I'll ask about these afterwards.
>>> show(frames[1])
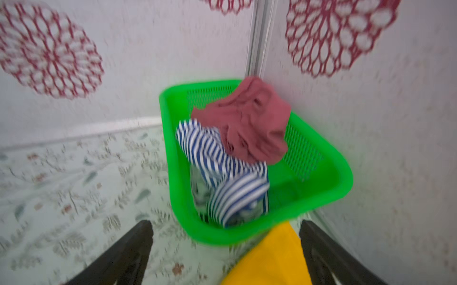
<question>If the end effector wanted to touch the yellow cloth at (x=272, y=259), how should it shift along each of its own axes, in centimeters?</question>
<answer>right by 6.3 centimetres; down by 14.9 centimetres; forward by 6.7 centimetres</answer>
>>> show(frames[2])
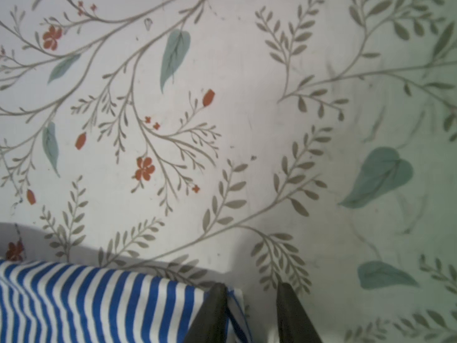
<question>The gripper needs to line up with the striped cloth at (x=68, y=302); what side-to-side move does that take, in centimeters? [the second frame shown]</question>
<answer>left by 10.1 centimetres</answer>
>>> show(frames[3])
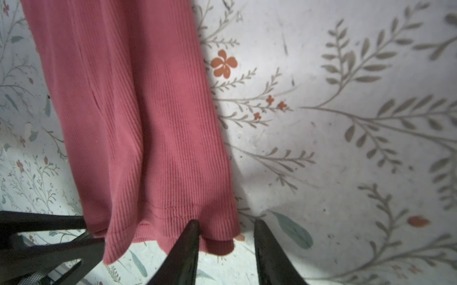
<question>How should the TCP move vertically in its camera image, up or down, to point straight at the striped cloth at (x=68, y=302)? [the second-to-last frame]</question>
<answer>down</answer>
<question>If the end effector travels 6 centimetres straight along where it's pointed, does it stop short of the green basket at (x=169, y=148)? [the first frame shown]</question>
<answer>yes</answer>
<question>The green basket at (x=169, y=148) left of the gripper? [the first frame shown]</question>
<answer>yes</answer>
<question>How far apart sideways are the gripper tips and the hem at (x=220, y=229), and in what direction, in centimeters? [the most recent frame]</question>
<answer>left by 0.4 centimetres</answer>
